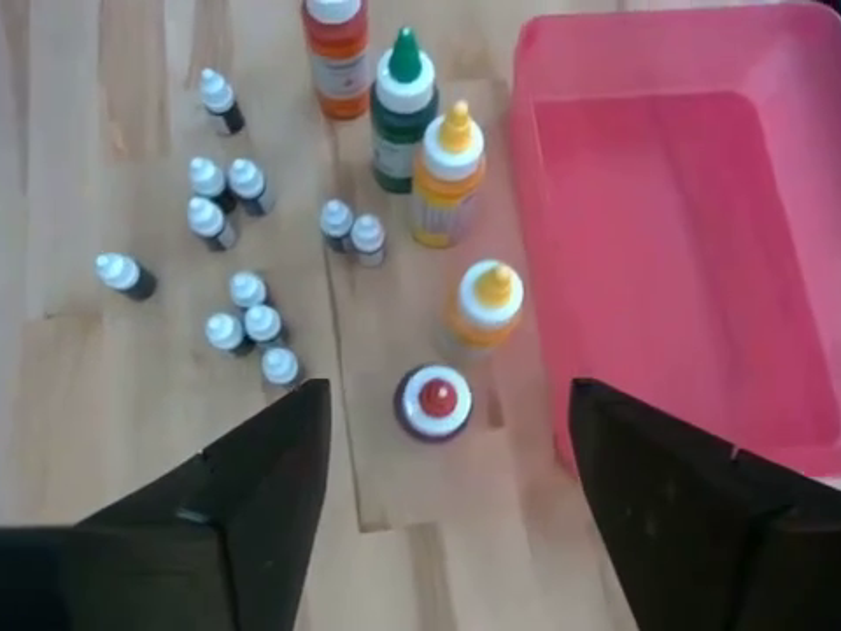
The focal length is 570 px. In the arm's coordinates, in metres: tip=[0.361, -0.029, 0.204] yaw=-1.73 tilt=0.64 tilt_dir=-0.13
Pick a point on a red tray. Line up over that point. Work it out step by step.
Red tray: pixel (733, 295)
Where the gripper would land: (434, 457)
Error right in the picture: about 0.181 m
Error up in the picture: about 0.096 m
Picture right, in the arm's axes = (cos(yaw), sin(yaw)) = (cos(-1.73), sin(-1.73)) = (-0.159, -0.987)
Picture up, in the arm's axes = (-sin(yaw), cos(yaw)) = (0.987, -0.159)
Move = error right * picture right + error up * picture up = 0.181 * (-0.159, -0.987) + 0.096 * (0.987, -0.159) = (0.066, -0.194) m
Target = tip + move = (0.361, -0.029) + (0.066, -0.194) = (0.427, -0.223) m
Length of the move = sqrt(0.066^2 + (-0.194)^2) = 0.205 m
Already lined up (within 0.02 m)? 0.205 >= 0.02, so no
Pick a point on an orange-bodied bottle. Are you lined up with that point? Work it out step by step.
Orange-bodied bottle: pixel (347, 86)
Where the gripper would land: (434, 457)
Error right in the picture: about -0.051 m
Error up in the picture: about 0.208 m
Picture right, in the arm's axes = (cos(yaw), sin(yaw)) = (cos(-1.73), sin(-1.73)) = (-0.159, -0.987)
Picture up, in the arm's axes = (-sin(yaw), cos(yaw)) = (0.987, -0.159)
Move = error right * picture right + error up * picture up = -0.051 * (-0.159, -0.987) + 0.208 * (0.987, -0.159) = (0.213, 0.017) m
Target = tip + move = (0.361, -0.029) + (0.213, 0.017) = (0.574, -0.012) m
Length of the move = sqrt(0.213^2 + 0.017^2) = 0.214 m
Lined up (within 0.02 m)? 0.214 >= 0.02, so no
